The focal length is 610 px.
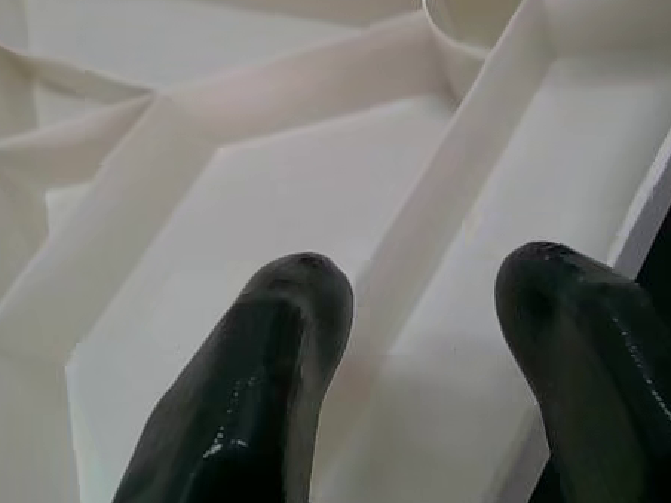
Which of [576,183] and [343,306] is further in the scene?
[576,183]

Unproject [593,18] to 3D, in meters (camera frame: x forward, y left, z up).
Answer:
(0.147, -0.065, 0.059)

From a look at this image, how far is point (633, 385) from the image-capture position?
6.0 cm

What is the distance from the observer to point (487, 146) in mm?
150

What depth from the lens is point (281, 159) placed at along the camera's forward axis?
0.616ft

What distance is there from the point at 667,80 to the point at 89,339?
17.1 centimetres

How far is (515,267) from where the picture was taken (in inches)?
3.53

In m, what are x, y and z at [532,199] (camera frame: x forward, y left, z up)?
(0.142, -0.047, 0.012)

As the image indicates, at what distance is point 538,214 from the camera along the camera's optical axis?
0.138 m

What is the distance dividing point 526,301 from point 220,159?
135mm

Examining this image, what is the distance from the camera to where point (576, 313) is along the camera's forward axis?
7.1 cm

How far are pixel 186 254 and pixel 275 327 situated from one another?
120mm

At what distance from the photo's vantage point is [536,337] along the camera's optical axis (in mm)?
84

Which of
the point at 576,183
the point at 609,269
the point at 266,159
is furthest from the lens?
the point at 266,159

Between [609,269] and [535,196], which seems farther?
[535,196]

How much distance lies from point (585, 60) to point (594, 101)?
0.53 inches

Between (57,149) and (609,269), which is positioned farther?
(57,149)

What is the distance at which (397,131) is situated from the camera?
0.568 feet

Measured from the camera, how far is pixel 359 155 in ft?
0.574

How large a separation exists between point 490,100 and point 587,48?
1.19 inches

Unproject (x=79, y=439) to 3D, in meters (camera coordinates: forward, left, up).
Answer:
(0.164, 0.067, -0.049)

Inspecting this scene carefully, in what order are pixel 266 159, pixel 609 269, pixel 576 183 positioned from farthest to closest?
pixel 266 159, pixel 576 183, pixel 609 269

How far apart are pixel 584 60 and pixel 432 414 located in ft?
0.329
